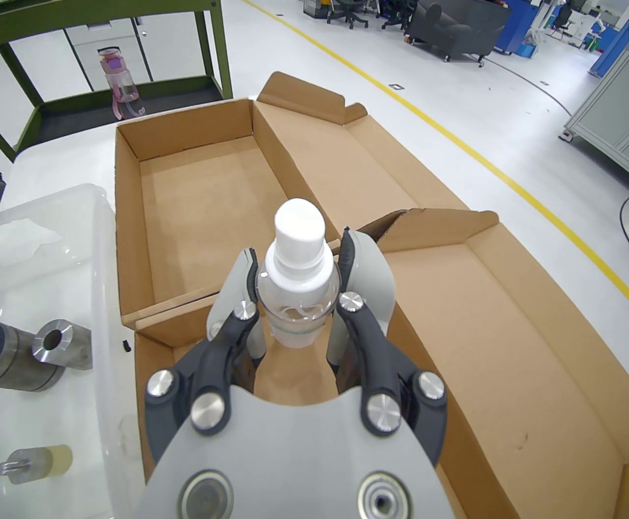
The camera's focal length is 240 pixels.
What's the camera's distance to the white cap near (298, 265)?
around 8.7 cm
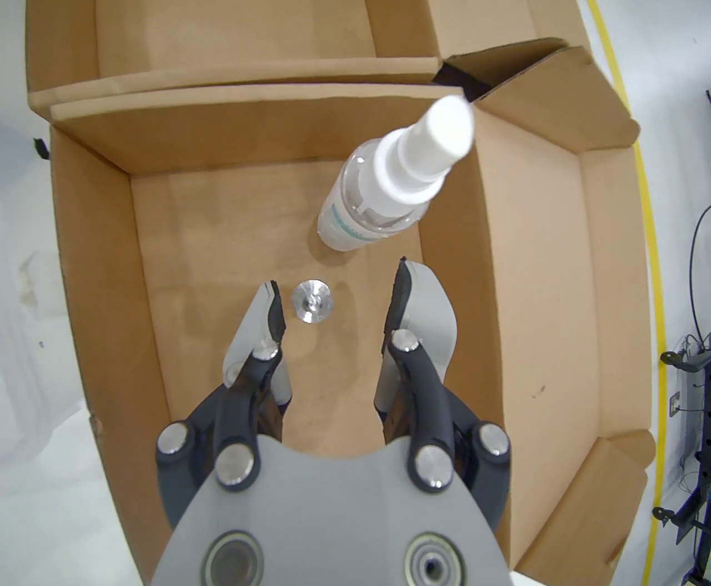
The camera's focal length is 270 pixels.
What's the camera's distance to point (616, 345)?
around 26.8 cm
